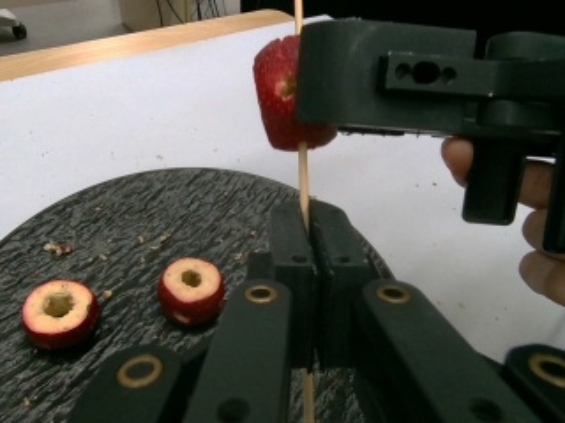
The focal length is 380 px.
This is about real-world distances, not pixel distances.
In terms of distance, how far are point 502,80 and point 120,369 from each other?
103 millimetres

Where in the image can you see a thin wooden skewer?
(301, 173)

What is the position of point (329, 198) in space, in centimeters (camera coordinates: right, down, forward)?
(3.3, -0.9, 27.5)

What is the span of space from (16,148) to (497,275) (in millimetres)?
334

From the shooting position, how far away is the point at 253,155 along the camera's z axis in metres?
0.295

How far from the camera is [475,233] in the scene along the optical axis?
267 mm

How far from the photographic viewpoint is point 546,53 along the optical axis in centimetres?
11.7

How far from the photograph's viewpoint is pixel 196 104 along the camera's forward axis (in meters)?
0.333

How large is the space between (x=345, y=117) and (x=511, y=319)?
0.189 metres

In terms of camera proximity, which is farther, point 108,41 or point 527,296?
point 108,41

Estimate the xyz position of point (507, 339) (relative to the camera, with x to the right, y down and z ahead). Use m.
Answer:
(0.122, 0.070, 0.212)

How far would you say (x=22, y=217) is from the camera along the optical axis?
0.222 metres

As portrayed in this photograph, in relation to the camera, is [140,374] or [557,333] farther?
[557,333]

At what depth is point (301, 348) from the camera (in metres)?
0.078

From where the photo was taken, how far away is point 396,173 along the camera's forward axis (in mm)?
304

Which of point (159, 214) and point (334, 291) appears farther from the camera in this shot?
point (159, 214)

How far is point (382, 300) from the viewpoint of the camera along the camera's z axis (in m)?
0.069

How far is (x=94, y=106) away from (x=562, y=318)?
14.21 inches
